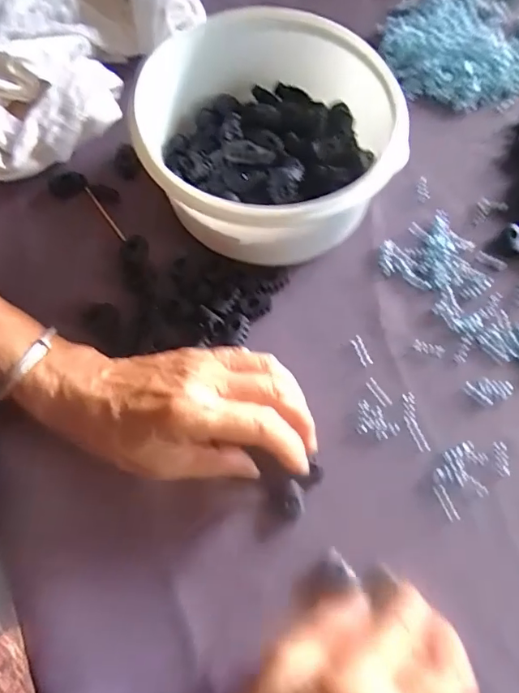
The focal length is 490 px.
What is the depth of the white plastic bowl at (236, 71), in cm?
33.2
